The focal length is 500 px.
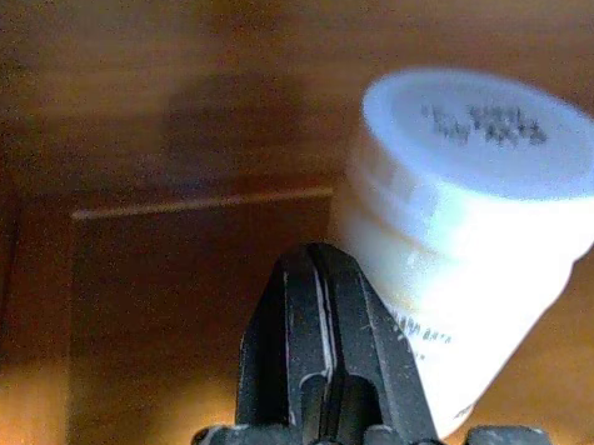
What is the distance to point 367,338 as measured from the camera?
75 millimetres

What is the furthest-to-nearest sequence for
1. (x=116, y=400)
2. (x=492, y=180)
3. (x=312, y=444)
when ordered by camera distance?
(x=116, y=400), (x=492, y=180), (x=312, y=444)

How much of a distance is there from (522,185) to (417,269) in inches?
0.90

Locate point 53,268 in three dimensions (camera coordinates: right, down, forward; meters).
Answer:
(-0.091, 0.017, 0.180)

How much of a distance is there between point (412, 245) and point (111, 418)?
0.106m

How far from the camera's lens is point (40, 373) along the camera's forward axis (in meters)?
0.148

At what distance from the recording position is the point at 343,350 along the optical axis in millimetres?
72

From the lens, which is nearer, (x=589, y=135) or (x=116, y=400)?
(x=589, y=135)

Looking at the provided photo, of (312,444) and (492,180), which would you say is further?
(492,180)

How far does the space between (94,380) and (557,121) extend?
0.470 ft

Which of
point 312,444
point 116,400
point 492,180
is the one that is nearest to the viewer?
point 312,444

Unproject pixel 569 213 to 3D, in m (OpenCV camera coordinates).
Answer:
(0.044, -0.001, 0.080)

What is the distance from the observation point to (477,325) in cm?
9.6

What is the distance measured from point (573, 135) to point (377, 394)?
66 millimetres

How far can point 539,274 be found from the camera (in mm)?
88

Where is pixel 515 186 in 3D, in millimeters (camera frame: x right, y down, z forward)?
(35, -6, 81)

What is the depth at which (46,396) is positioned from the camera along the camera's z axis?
143mm

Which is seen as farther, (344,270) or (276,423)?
(344,270)

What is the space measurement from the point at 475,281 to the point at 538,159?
0.96 inches

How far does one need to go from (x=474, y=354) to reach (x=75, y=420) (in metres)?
0.112

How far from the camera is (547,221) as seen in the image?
8.0cm

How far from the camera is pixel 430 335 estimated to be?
99 mm

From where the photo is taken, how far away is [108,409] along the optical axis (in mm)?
143
